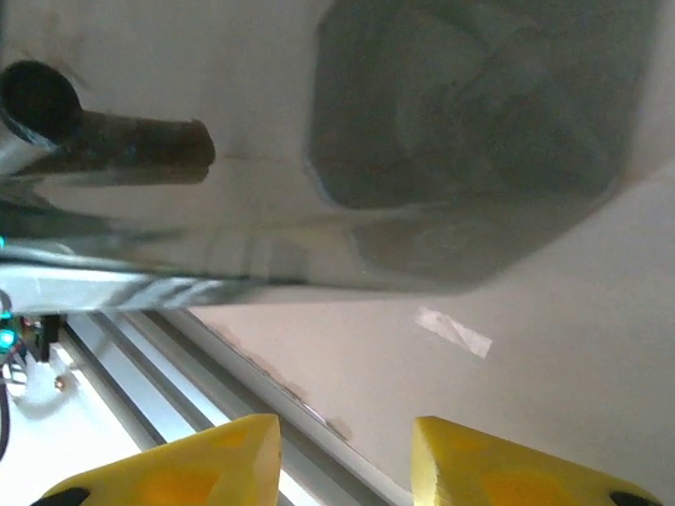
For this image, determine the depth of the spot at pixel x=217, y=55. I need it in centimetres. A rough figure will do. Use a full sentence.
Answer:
From where the picture was taken, the spot at pixel x=217, y=55 is about 18 cm away.
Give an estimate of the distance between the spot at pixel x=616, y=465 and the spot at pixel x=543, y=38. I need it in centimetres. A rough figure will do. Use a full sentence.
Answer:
From the spot at pixel x=616, y=465 to the spot at pixel x=543, y=38 it is 8 cm.
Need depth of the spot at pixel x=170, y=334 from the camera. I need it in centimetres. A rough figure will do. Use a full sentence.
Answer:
By my estimate, the spot at pixel x=170, y=334 is 21 cm from the camera.
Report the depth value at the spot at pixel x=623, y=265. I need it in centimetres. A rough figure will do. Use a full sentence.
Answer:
Measured from the camera, the spot at pixel x=623, y=265 is 9 cm away.
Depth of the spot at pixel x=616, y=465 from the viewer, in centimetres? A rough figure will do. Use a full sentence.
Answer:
By my estimate, the spot at pixel x=616, y=465 is 9 cm from the camera.
